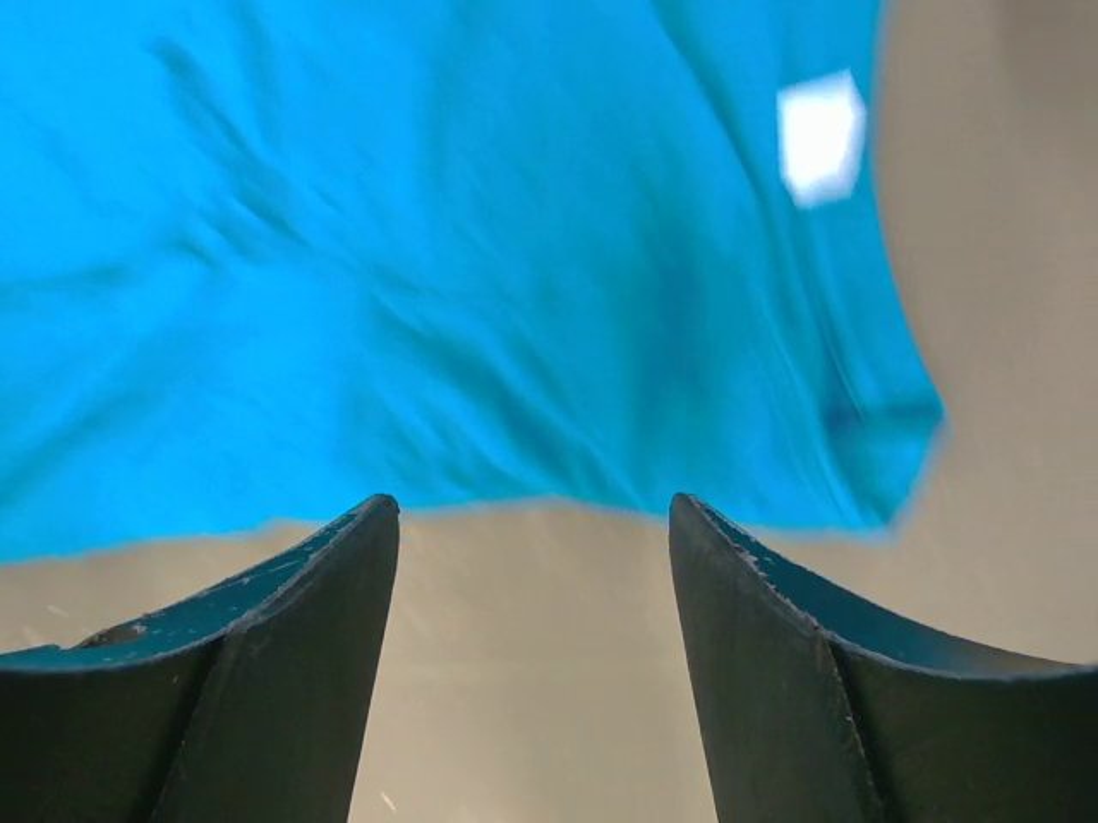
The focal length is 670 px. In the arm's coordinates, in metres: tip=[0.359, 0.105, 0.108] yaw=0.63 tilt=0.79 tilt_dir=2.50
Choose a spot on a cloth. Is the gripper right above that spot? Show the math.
Cloth: at (433, 252)
Going straight down, the gripper lands at: (594, 456)
Error right in the picture ≈ -0.060 m
Error up in the picture ≈ 0.065 m
Picture right, in the arm's axes = (cos(yaw), sin(yaw)) = (cos(0.63), sin(0.63)) = (0.808, 0.589)
Picture up, in the arm's axes = (-sin(yaw), cos(yaw)) = (-0.589, 0.808)
Move = error right × picture right + error up × picture up = -0.060 × (0.808, 0.589) + 0.065 × (-0.589, 0.808) = (-0.087, 0.017) m
Goal = tip + move = (0.359, 0.105) + (-0.087, 0.017) = (0.272, 0.122) m
Length of the move = √((-0.087)² + 0.017²) = 0.089 m
Lined up (within 0.02 m)? 0.089 ≥ 0.02, so no
